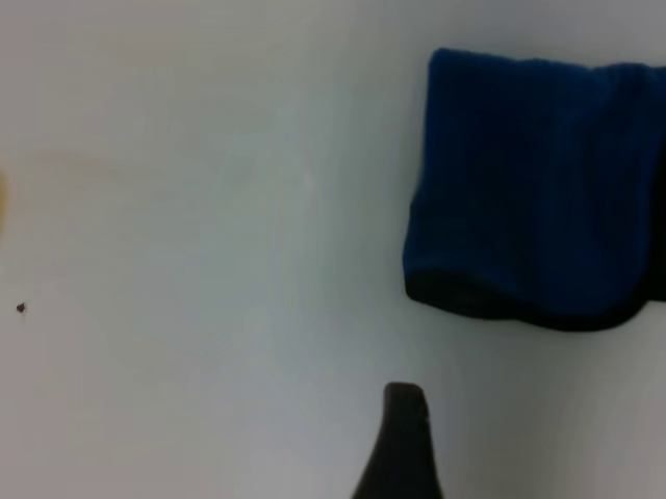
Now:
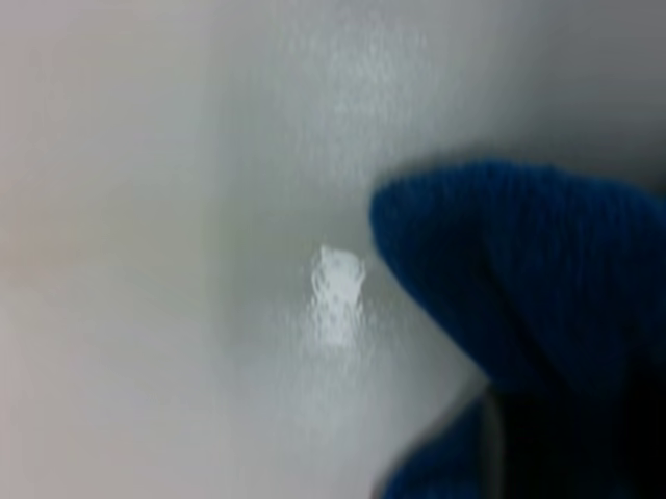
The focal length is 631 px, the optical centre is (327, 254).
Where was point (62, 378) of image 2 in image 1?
[165, 196]
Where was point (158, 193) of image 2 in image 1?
[233, 94]
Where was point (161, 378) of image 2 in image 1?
[219, 199]
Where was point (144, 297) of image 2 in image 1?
[217, 150]
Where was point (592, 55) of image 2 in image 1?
[432, 41]
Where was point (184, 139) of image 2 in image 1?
[249, 69]
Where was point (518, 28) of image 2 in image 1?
[400, 28]
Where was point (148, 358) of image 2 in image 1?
[214, 186]
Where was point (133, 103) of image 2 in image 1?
[228, 51]
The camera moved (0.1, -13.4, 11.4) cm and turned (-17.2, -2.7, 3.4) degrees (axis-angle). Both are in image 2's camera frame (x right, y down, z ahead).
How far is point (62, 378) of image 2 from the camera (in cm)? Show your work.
In image 1: (165, 196)
Lens distortion: small
Without the rotation = (165, 196) rotated by (17.2, 2.7, -3.4) degrees = (177, 5)
Shift in y = 5 - 378 = -373 px
Pixels from centre = 5 - 254 = -249 px
Depth = (focal length · move down - pixels from centre · move ahead) / shift = (631 · (-13.4) - (-249) · 11.4) / (-373) = (-8455.4 - (-2838.6)) / (-373) = -5616.8 / (-373) = 15.1 cm
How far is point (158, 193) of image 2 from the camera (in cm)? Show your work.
In image 1: (233, 94)
Lens distortion: small
Without the rotation = (233, 94) rotated by (17.2, 2.7, -3.4) degrees = (236, -123)
Shift in y = -123 - 193 = -316 px
Pixels from centre = -123 - 254 = -377 px
Depth = (focal length · move down - pixels from centre · move ahead) / shift = (631 · (-13.4) - (-377) · 11.4) / (-316) = (-8455.4 - (-4297.8)) / (-316) = -4157.6 / (-316) = 13.2 cm
